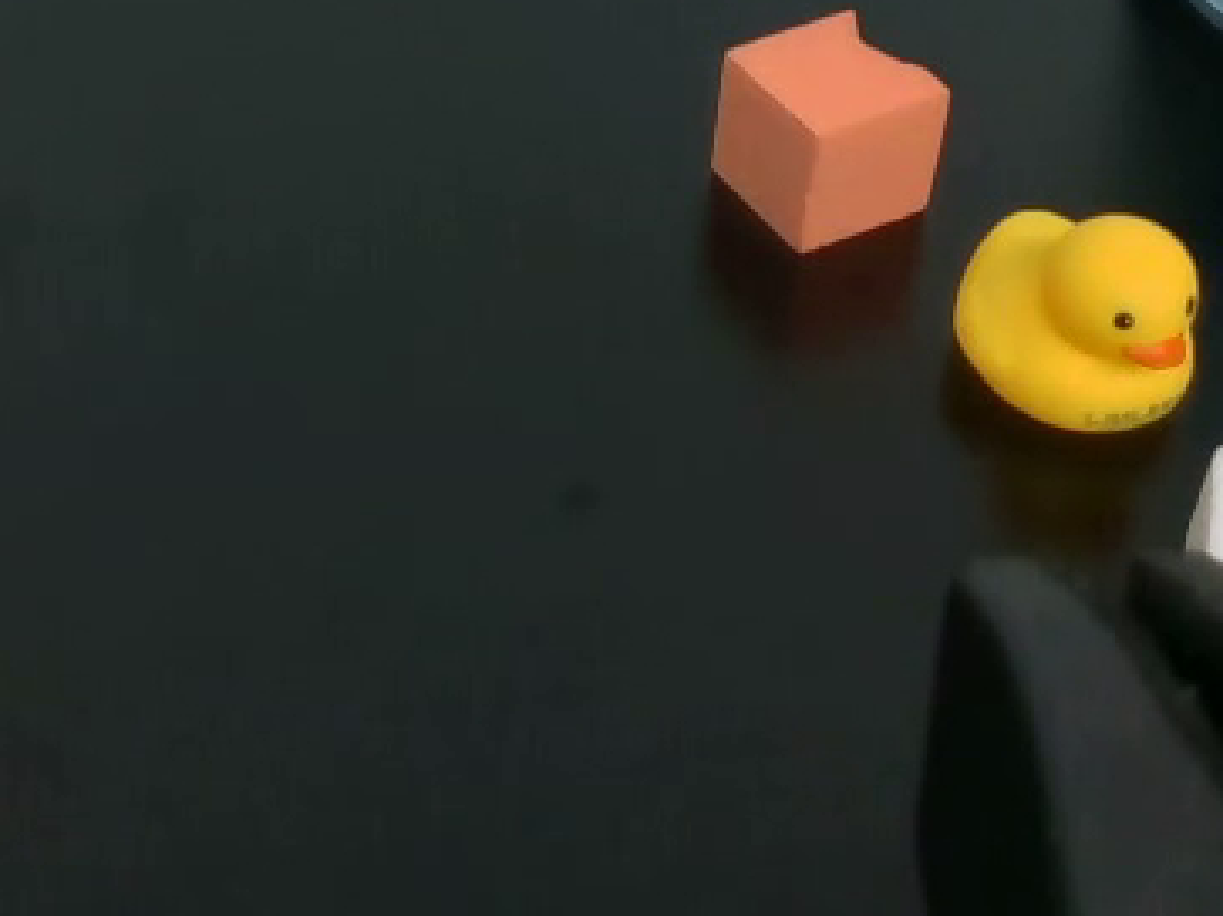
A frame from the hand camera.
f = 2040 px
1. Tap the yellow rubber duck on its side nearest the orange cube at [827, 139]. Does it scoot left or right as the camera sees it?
right
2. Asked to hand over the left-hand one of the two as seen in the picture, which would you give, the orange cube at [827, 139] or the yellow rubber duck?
the orange cube
